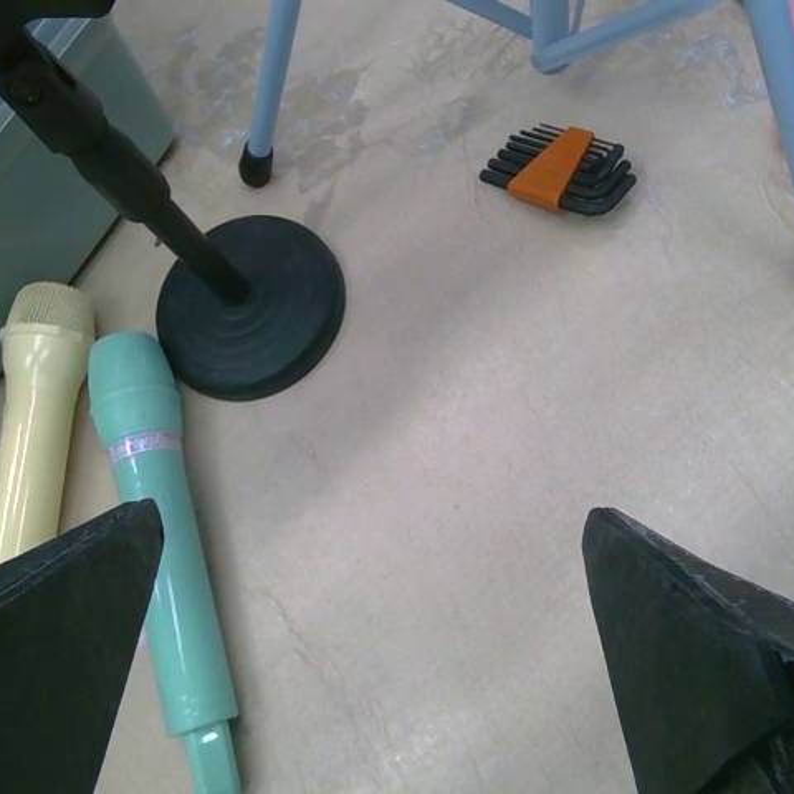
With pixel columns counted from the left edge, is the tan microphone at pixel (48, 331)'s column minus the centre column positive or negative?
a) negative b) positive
a

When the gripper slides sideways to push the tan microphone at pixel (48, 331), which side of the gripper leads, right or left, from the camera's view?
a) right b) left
b

